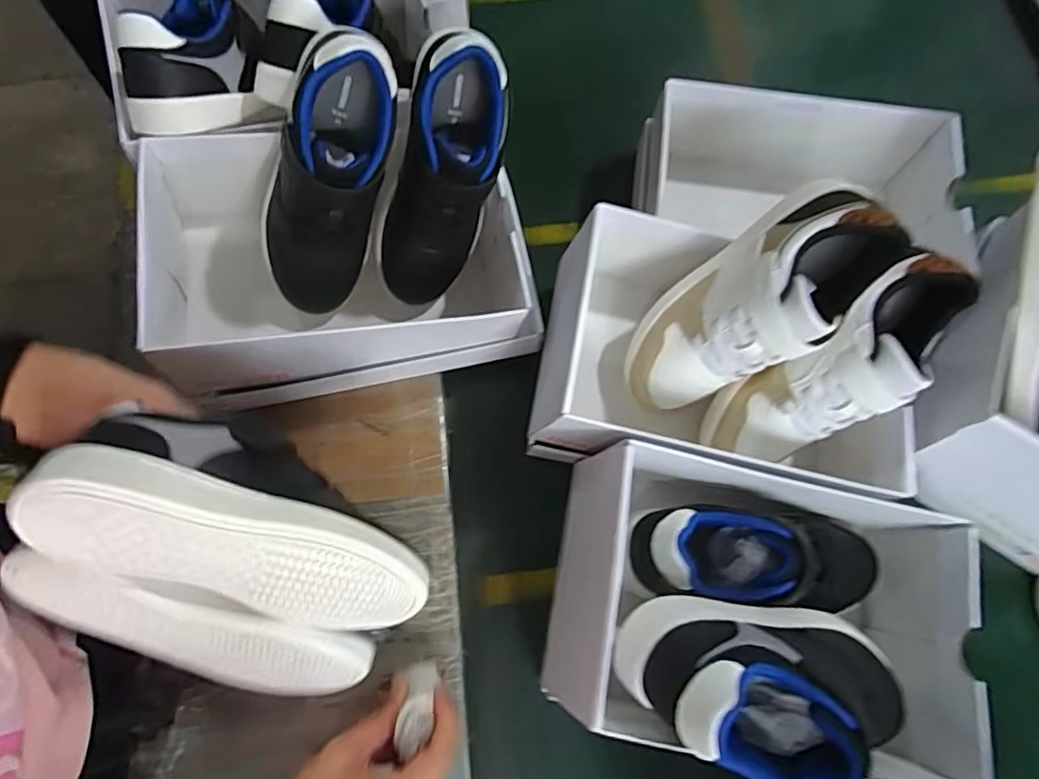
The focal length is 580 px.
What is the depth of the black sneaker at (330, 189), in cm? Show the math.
Opposite edges: (362, 32), (296, 308)
Actual size across the view ≈ 22.4 cm
Apparent size = √((362 - 296)² + (308 - 32)²) = 284 px
Distance from the camera = focal length · actual size / apparent size = 580 · 22.4 / 284 = 45.7 cm
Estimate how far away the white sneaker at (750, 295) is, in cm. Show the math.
Opposite edges: (639, 402), (883, 207)
Actual size across the view ≈ 25.1 cm
Apparent size = √((883 - 639)² + (402 - 207)²) = 312 px
Distance from the camera = focal length · actual size / apparent size = 580 · 25.1 / 312 = 46.7 cm
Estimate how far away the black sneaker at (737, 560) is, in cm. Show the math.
Opposite edges: (628, 546), (878, 568)
Actual size across the view ≈ 19.9 cm
Apparent size = √((878 - 628)² + (568 - 546)²) = 251 px
Distance from the camera = focal length · actual size / apparent size = 580 · 19.9 / 251 = 46.0 cm
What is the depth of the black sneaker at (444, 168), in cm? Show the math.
Opposite edges: (477, 31), (420, 306)
Actual size across the view ≈ 23.3 cm
Apparent size = √((477 - 420)² + (306 - 31)²) = 281 px
Distance from the camera = focal length · actual size / apparent size = 580 · 23.3 / 281 = 48.1 cm
